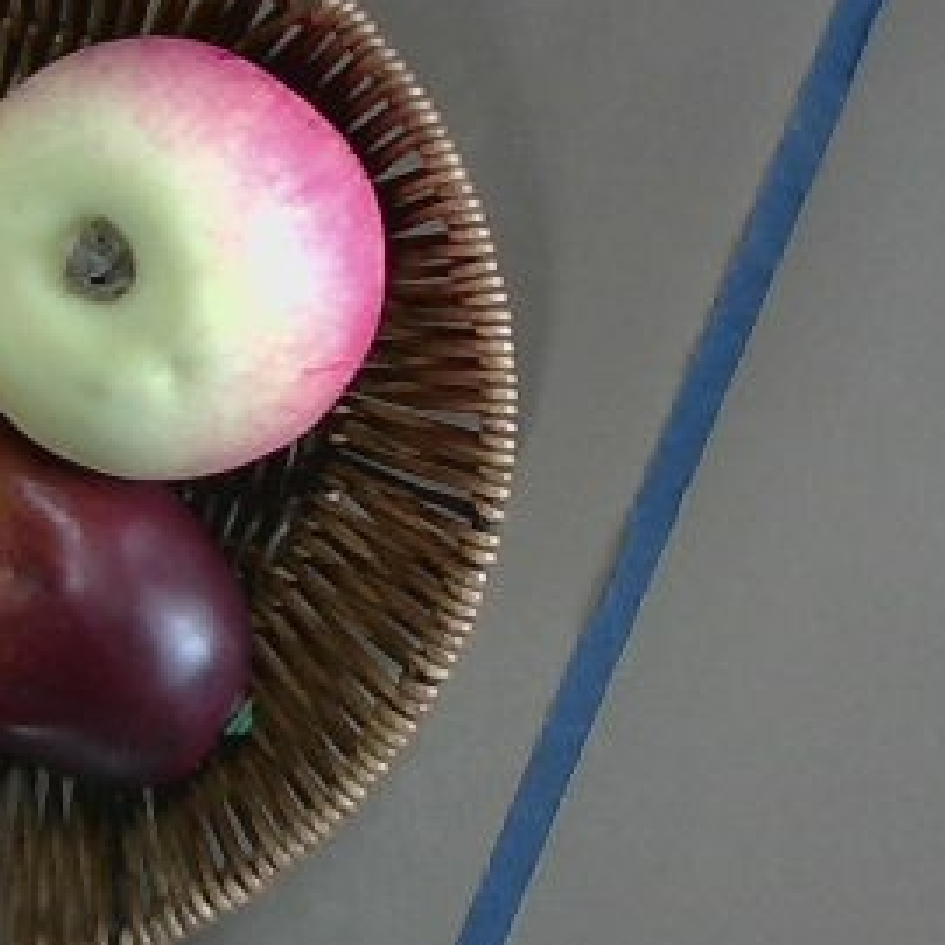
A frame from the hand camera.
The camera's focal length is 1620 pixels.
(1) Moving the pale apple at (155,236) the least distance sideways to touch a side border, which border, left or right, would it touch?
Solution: left
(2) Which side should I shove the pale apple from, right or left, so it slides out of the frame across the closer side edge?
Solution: right
